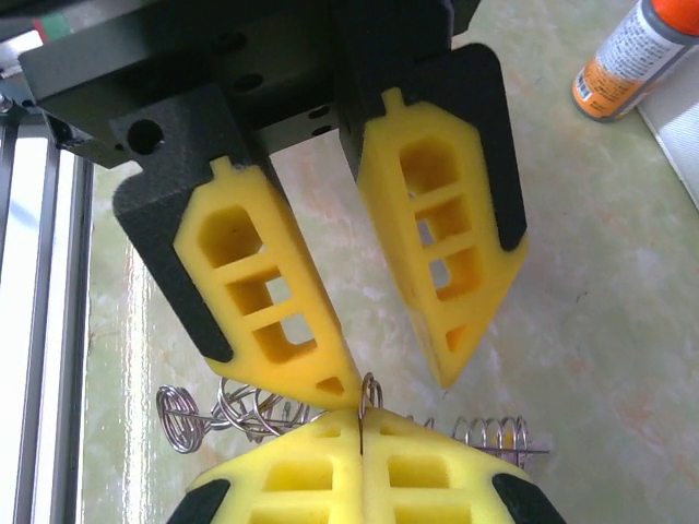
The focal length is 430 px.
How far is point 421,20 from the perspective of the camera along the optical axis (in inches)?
2.88

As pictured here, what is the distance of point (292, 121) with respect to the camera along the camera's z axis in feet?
0.374

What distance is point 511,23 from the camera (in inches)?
15.10

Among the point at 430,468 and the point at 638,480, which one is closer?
the point at 430,468

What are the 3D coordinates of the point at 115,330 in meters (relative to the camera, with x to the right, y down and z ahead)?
(-0.148, 0.042, 0.263)

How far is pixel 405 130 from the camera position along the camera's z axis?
7.8 centimetres

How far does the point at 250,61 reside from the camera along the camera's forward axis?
0.265ft

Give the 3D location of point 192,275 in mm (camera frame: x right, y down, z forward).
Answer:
(-30, 2, 80)

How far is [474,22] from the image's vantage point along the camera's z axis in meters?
0.379

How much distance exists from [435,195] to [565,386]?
0.256 m

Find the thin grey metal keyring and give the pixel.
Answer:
[370, 391]

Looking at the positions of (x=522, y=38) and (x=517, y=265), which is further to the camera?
(x=522, y=38)

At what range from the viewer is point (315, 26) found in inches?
3.08

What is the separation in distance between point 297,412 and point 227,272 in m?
0.192

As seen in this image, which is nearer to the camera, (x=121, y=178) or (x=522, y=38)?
(x=121, y=178)

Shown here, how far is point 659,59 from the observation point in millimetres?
292

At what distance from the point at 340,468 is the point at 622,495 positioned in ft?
0.936

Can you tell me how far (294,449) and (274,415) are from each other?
0.198 m
